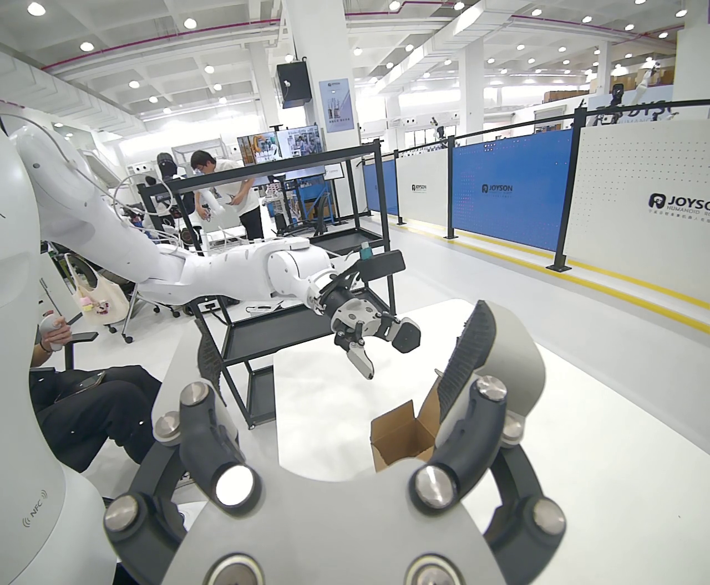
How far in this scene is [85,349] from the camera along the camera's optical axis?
1690 millimetres

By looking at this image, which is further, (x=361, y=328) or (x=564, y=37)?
(x=564, y=37)

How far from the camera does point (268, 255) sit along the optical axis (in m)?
0.46

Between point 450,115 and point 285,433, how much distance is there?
6.91 m

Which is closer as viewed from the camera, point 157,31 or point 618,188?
point 618,188

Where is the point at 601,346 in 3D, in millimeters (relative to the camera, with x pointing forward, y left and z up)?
(1118, -1069, -262)

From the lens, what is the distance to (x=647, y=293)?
1.32m

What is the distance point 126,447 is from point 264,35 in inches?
212.12

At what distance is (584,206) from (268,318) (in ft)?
6.07

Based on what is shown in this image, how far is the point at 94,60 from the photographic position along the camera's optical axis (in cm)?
341.2

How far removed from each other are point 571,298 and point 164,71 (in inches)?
238.73

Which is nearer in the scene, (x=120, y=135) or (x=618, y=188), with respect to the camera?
(x=618, y=188)

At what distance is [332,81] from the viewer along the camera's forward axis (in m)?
3.09

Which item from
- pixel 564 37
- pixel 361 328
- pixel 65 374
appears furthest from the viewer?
pixel 564 37

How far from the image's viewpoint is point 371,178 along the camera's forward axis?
10.881 ft

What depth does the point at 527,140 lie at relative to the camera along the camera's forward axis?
174.2cm

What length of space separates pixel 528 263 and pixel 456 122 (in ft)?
17.31

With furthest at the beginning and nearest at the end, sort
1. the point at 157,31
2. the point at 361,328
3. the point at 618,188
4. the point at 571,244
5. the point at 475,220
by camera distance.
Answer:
the point at 157,31
the point at 475,220
the point at 571,244
the point at 618,188
the point at 361,328

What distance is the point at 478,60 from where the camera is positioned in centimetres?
502.7

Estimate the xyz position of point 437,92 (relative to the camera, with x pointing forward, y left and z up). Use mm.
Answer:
(5723, -1853, 4225)

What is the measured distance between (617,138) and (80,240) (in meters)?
2.12

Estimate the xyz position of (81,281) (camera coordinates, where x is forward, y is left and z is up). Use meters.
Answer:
(1.591, 1.694, 0.029)

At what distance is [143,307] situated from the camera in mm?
2152
